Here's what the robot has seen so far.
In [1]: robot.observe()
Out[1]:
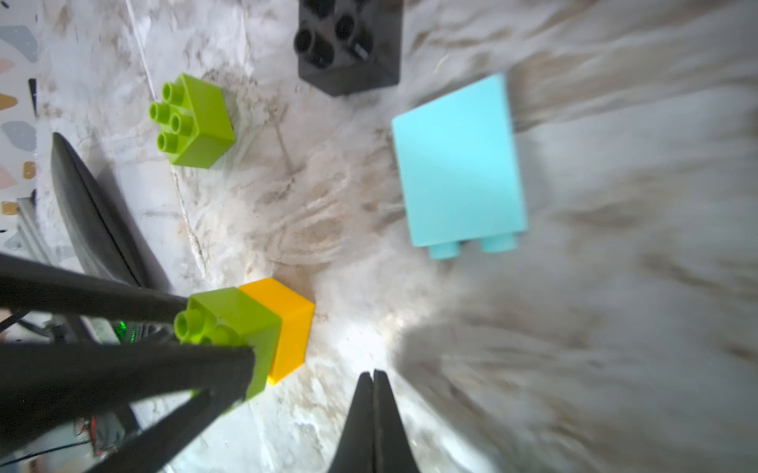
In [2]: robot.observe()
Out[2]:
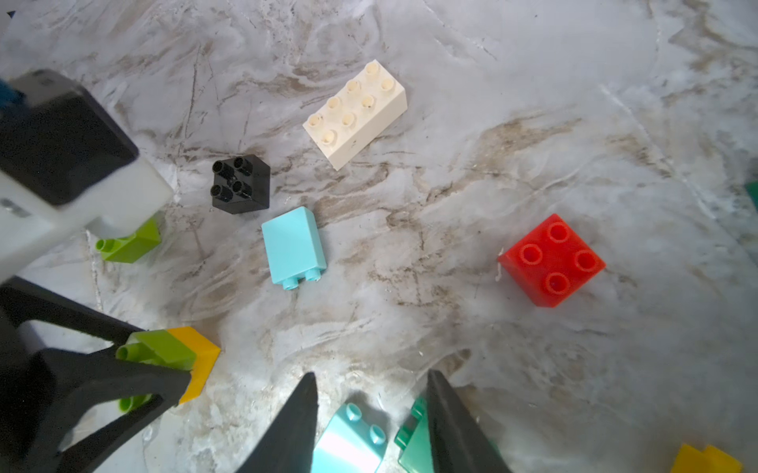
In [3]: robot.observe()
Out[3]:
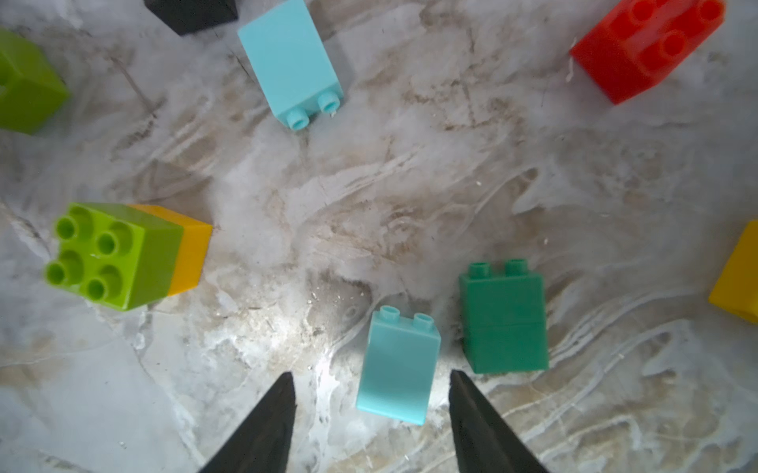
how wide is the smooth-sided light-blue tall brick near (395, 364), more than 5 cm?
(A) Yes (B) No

B

